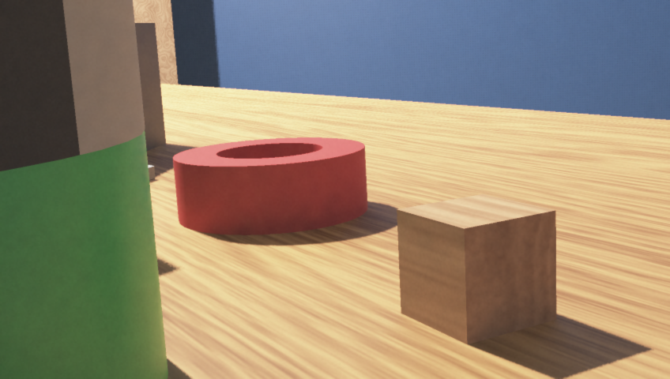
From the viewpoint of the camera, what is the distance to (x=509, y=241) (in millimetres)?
144

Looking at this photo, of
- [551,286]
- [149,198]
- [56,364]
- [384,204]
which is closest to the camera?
[56,364]

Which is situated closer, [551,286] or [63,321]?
[63,321]

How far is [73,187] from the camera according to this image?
0.337ft

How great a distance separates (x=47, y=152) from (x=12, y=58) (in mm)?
12

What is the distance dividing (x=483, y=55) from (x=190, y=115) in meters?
2.316

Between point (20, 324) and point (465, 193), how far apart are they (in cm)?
19.0

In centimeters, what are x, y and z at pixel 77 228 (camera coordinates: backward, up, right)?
(-10.4, -0.5, -3.2)

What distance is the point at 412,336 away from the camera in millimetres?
148

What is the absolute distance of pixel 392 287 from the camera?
176mm

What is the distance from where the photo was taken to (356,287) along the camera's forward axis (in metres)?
0.177

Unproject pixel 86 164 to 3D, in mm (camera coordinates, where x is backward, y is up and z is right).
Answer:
(-105, 3, -31)

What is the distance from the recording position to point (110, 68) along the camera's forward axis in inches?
4.34

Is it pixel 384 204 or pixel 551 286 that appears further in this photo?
pixel 384 204

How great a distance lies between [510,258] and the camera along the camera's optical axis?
0.474 ft

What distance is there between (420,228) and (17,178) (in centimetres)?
7.5

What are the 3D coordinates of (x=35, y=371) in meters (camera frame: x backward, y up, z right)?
(-0.099, -0.021, -0.035)

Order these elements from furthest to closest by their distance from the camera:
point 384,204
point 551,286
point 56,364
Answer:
point 384,204
point 551,286
point 56,364

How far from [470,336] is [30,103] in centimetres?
8.2

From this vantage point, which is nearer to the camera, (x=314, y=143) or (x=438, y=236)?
(x=438, y=236)

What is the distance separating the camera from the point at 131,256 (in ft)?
0.380

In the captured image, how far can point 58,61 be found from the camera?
10.0cm

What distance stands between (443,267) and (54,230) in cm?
6.9
